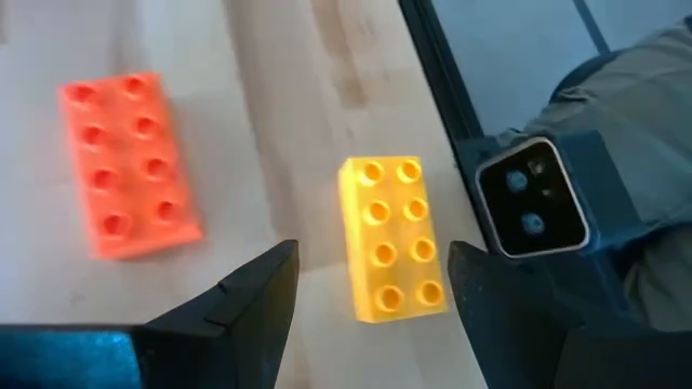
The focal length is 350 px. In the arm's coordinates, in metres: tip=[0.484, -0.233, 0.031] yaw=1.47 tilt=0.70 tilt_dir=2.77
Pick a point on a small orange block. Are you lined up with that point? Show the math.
Small orange block: pixel (133, 187)
Spot straight below the gripper: (363, 267)
Error right in the image ≈ -0.081 m
Error up in the image ≈ 0.024 m
Image right, in the arm's axes = (cos(yaw), sin(yaw)) = (cos(1.47), sin(1.47)) = (0.101, 0.995)
Image up, in the arm's axes = (-sin(yaw), cos(yaw)) = (-0.995, 0.101)
Move = error right * image right + error up * image up = -0.081 * (0.101, 0.995) + 0.024 * (-0.995, 0.101) = (-0.032, -0.078) m
Target = tip + move = (0.484, -0.233) + (-0.032, -0.078) = (0.452, -0.311) m
Distance to move = sqrt((-0.032)^2 + (-0.078)^2) = 0.084 m
Lined up (within 0.02 m)? 0.084 >= 0.02, so no
